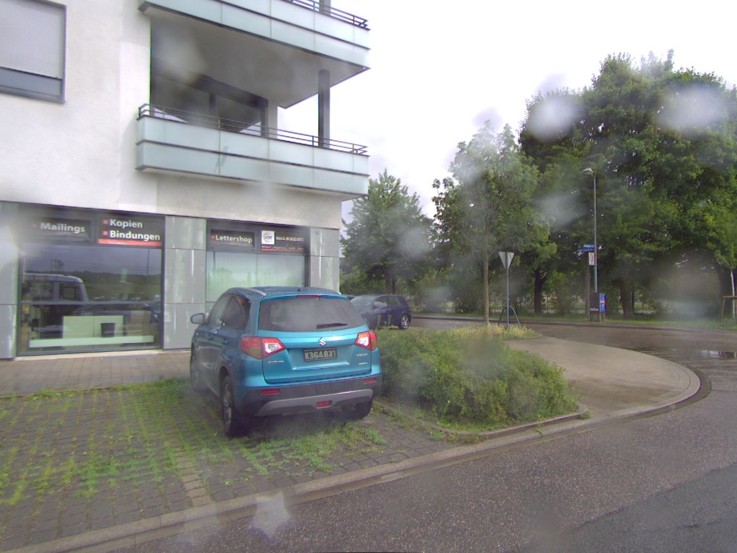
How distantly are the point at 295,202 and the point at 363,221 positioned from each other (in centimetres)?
2312

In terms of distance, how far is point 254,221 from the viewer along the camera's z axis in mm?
11912

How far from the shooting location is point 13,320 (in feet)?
30.2

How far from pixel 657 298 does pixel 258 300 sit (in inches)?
1811

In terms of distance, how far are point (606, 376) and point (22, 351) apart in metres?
11.4

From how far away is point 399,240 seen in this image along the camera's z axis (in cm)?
3395

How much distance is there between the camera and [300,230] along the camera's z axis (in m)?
12.6

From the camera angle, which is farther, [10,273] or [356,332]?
[10,273]

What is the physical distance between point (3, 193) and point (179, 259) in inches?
138

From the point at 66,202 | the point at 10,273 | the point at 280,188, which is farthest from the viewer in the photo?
the point at 280,188

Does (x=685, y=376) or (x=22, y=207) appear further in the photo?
(x=22, y=207)

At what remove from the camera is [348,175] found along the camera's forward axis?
41.7 ft

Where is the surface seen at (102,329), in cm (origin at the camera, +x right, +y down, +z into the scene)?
(-598, 115, 1021)

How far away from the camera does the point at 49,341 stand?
969 cm

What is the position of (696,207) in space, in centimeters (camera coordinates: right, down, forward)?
(1726, -348, 2382)

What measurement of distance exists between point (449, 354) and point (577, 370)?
3.74m

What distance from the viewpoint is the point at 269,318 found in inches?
184

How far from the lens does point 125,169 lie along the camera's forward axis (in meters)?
10.2

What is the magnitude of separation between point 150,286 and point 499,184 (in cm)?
1077

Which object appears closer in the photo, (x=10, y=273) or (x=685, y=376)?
(x=685, y=376)

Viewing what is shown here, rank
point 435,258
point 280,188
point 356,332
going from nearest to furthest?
point 356,332, point 280,188, point 435,258

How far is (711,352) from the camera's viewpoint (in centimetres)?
1108

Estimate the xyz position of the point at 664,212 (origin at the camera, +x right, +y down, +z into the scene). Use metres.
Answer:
(15.27, -3.18, 23.39)
